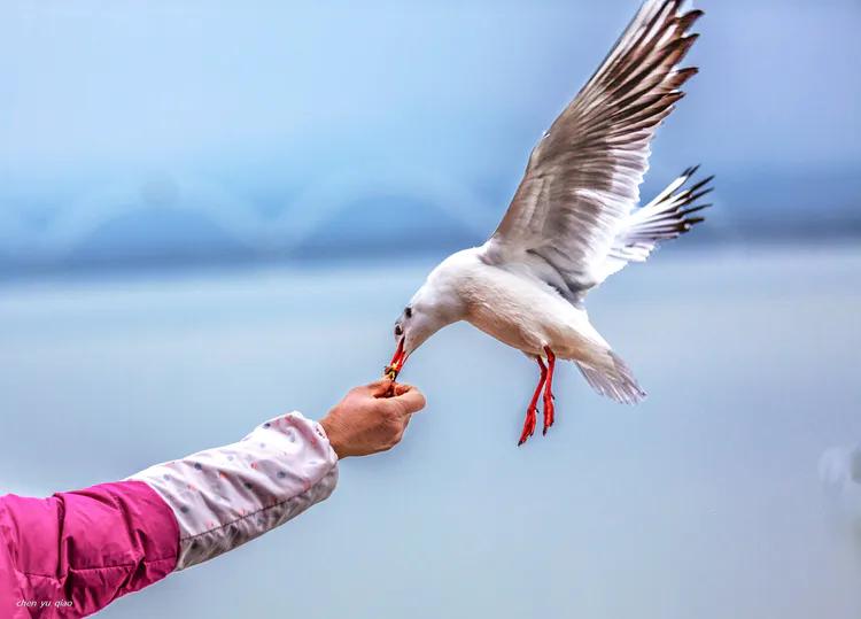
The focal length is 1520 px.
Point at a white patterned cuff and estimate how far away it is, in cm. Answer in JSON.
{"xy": [245, 486], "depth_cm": 157.7}
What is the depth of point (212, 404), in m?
2.232
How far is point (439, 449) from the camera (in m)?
2.263
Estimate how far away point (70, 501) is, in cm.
147.1
